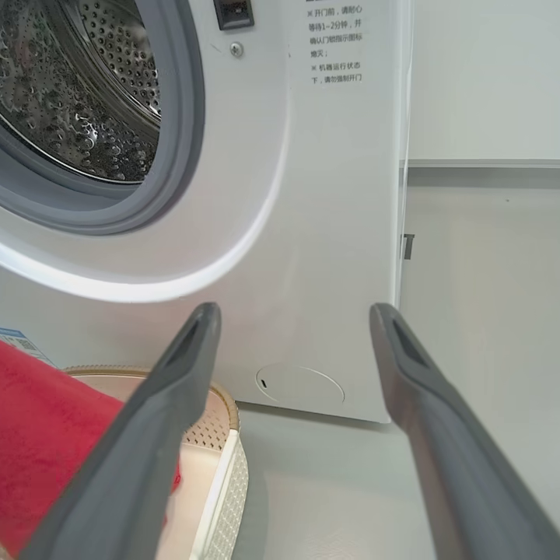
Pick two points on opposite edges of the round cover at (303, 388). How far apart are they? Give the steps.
True span ≈ 10.5 cm
Edges: (257, 382), (344, 394)
Span in pixels = sqrt((344 - 257)^2 + (394 - 382)^2) = 88 px
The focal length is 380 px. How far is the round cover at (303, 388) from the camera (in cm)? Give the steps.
Depth = focal length * true span / span in pixels = 380 * 10.5 / 88 = 45.3 cm
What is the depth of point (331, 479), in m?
0.464
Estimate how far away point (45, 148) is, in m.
0.437
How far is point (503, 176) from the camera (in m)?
0.890
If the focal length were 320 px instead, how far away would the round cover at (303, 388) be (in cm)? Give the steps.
Depth = focal length * true span / span in pixels = 320 * 10.5 / 88 = 38.2 cm
